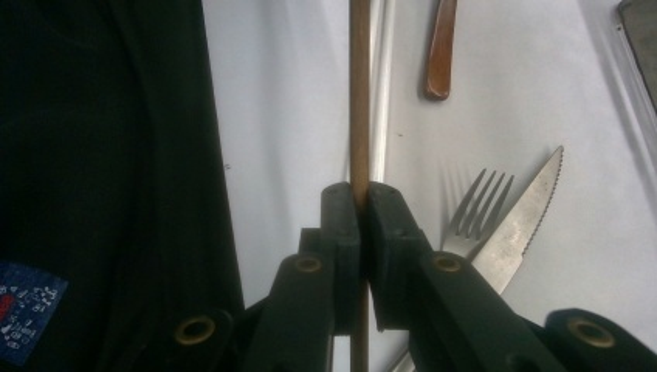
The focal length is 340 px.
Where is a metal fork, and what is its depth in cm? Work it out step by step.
Position in the image: (471, 228)
Edge pixels: (460, 206), (494, 219)
Apparent size = sqrt((494 - 460)^2 + (219 - 206)^2) = 36 px
Actual size: about 2.1 cm
Depth = focal length * actual size / apparent size = 340 * 2.1 / 36 = 19.8 cm
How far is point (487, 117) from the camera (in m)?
0.20
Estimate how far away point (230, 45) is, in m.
0.19
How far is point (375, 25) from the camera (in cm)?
20.1
